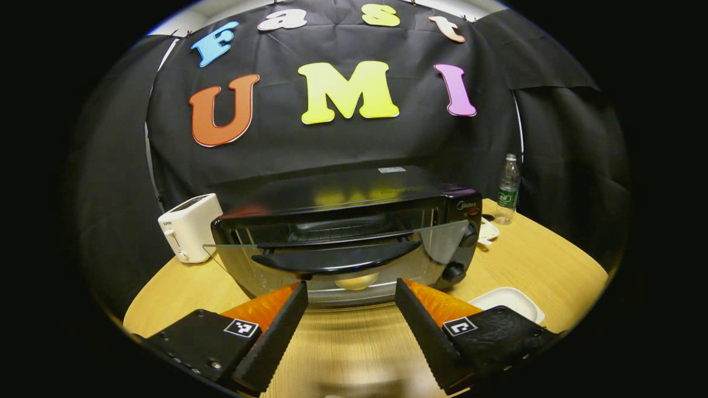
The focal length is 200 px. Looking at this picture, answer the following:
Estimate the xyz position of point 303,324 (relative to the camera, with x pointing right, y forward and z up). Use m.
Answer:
(-0.075, 0.217, -0.209)

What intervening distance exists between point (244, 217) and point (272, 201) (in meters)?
0.052

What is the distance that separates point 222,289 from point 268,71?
73.5 cm

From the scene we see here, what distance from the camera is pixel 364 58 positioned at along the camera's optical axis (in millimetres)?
510

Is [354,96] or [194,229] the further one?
[354,96]

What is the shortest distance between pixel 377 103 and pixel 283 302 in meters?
0.633

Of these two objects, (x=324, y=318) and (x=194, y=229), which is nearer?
(x=324, y=318)

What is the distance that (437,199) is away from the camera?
0.612ft

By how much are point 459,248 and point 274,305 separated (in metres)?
0.209

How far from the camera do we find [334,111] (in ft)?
1.769

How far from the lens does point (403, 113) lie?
56.5 centimetres

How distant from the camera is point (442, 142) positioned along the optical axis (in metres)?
0.603

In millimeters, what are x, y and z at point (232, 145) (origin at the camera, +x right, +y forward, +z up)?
(-395, 511, 197)

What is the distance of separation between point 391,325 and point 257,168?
574 mm

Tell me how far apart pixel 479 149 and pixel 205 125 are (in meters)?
1.039

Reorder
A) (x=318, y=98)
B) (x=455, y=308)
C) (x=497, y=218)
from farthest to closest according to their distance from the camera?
(x=318, y=98) > (x=497, y=218) > (x=455, y=308)

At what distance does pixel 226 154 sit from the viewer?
513 mm

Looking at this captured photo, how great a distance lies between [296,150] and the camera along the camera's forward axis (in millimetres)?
547

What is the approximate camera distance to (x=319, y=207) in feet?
0.618

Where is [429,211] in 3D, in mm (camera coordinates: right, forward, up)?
(82, 196, -16)

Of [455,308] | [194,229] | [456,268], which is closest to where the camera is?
[455,308]

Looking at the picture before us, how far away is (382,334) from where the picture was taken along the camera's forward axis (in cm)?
19.4

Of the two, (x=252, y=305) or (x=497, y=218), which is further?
(x=497, y=218)
